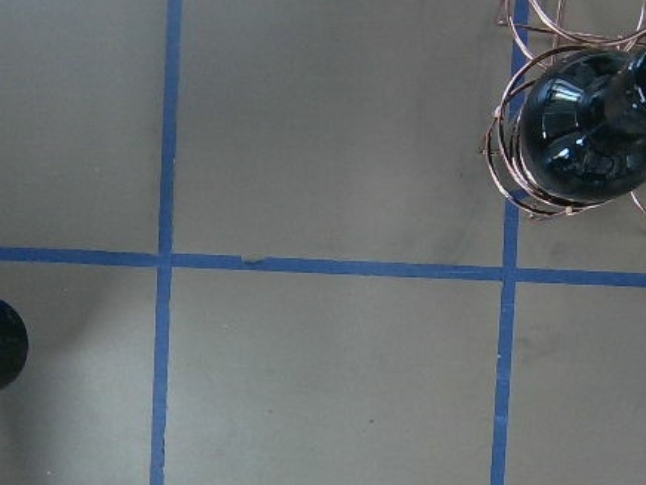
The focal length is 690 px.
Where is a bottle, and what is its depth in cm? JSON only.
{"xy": [600, 113], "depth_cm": 28.6}
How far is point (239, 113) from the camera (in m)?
0.483
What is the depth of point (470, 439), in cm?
49.3
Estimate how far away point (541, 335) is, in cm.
48.9
